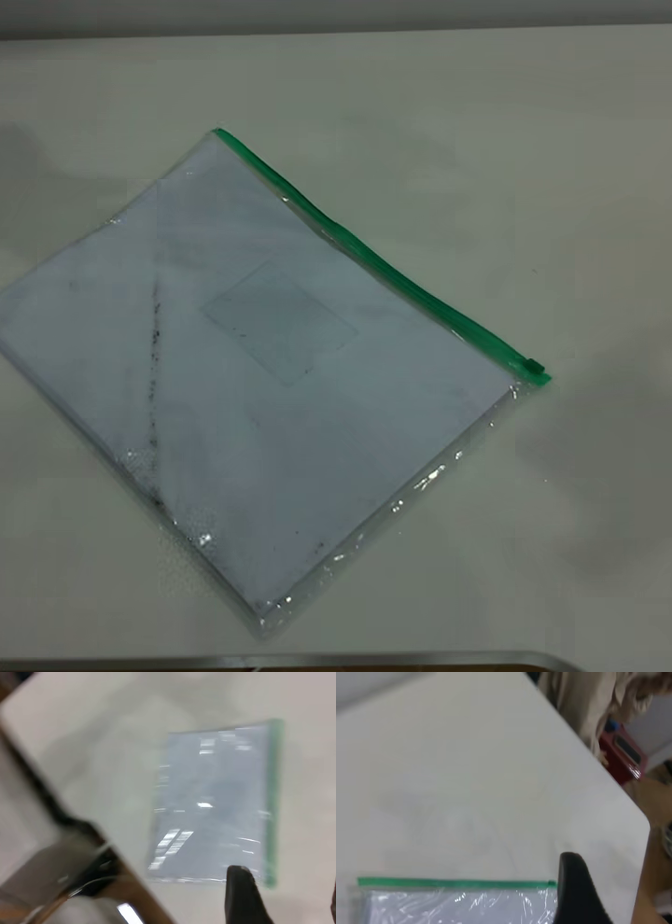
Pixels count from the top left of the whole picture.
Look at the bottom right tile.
Can you tell if the strip at column 451, row 882 is closer to the camera than the spot at column 459, row 794? Yes or no?

yes

Give me the range from the camera to the spot at column 573, row 772. No need to be exact. Write numbers in words.

seventy-four centimetres

closest to cam between the spot at column 417, row 776 and the spot at column 541, row 823?

the spot at column 417, row 776

From this vantage point, how far off is the spot at column 453, row 862? No need to be exact. Write numbers in words.

forty-six centimetres

